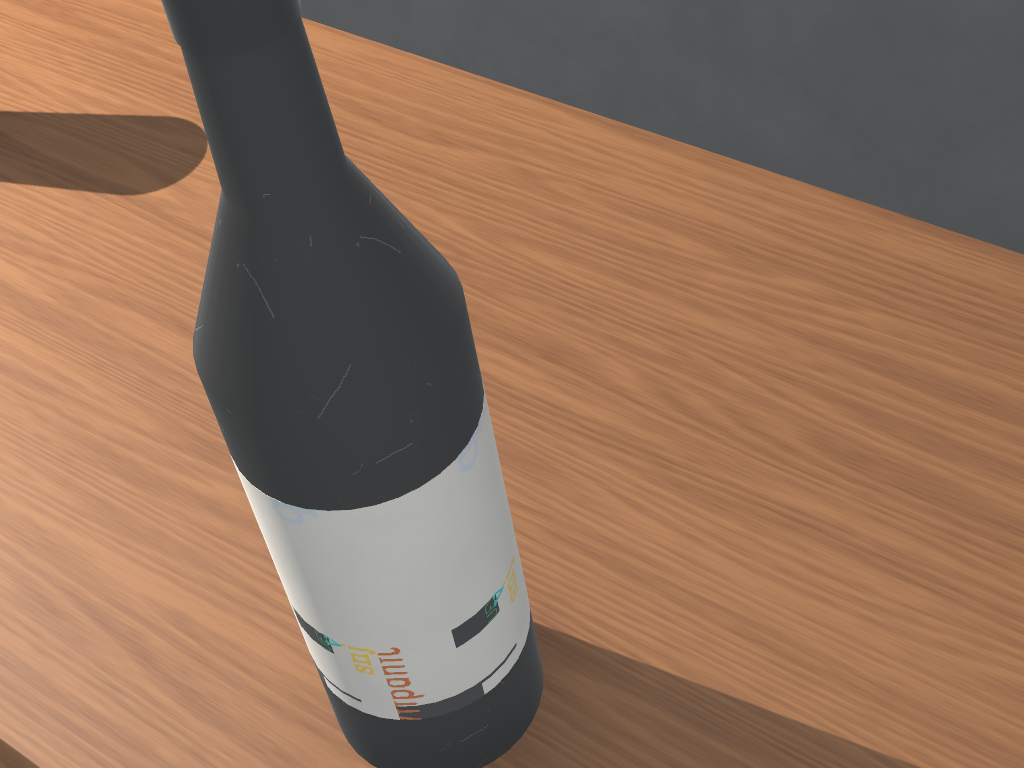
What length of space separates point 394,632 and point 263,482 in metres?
0.071

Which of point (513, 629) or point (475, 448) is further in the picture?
point (513, 629)

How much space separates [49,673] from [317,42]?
0.403 meters

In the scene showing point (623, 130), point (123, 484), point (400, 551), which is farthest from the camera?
point (623, 130)

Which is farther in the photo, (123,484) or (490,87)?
(490,87)

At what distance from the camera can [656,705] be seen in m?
0.546

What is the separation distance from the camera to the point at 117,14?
90.1cm

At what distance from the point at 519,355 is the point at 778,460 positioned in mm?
124

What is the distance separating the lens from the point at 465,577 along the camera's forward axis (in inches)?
18.44

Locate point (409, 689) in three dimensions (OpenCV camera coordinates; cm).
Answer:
(-3.2, 9.7, 49.5)

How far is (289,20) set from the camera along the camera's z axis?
13.81 inches

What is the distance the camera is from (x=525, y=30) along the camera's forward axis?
112.9 cm

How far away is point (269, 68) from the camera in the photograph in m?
0.353

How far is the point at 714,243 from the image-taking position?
0.704 m

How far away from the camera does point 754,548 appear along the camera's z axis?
587mm

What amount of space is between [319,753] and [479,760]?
59 millimetres

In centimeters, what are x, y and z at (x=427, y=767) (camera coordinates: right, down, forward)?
(-2.9, 13.0, 53.1)

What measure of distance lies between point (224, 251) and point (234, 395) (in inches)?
1.54

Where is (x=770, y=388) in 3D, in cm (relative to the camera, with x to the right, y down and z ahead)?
(10.6, 0.2, 64.0)

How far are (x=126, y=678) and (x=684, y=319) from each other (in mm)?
273

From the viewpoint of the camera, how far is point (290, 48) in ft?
1.165

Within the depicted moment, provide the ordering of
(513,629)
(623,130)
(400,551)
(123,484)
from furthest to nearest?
(623,130) → (123,484) → (513,629) → (400,551)
